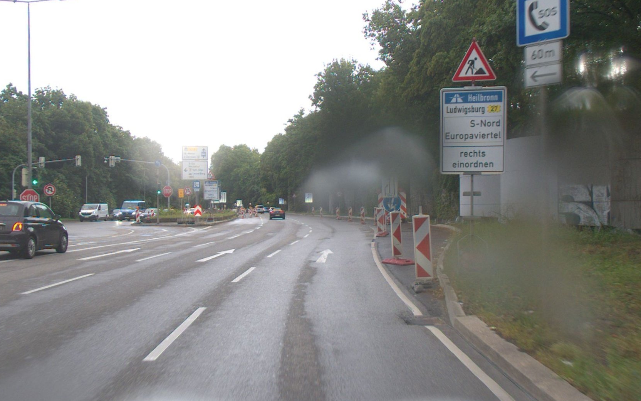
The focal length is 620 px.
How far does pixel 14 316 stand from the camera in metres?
8.05

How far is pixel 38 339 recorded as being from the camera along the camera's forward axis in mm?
6682

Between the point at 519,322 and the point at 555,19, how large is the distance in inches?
128

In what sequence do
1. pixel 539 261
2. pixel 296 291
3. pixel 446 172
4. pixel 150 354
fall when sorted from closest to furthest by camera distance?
pixel 150 354 < pixel 296 291 < pixel 539 261 < pixel 446 172

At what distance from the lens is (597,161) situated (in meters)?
28.0

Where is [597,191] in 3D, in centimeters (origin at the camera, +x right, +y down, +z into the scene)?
(1237, -39, 2800)

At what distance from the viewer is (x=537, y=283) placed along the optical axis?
9510mm

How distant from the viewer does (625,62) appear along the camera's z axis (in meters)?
15.7

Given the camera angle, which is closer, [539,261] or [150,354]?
[150,354]

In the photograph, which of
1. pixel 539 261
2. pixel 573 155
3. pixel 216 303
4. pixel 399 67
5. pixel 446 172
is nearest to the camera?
pixel 216 303

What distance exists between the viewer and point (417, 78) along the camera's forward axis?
29605mm

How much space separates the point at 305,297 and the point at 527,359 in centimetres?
471

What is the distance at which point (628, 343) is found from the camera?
19.9ft

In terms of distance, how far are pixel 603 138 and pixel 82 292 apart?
24.4m

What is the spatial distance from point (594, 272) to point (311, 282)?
5.02 m

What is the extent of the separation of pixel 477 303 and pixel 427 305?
0.94 metres

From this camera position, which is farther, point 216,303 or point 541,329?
point 216,303

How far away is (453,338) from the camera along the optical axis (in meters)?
7.03

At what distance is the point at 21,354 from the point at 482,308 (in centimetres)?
524

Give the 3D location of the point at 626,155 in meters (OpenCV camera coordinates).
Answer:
(11.71, -1.64, 23.99)

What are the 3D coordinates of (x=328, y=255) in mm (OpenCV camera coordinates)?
(214, 1493, 17762)

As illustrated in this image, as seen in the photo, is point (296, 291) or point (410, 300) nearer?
point (410, 300)

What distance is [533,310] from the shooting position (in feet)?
24.4
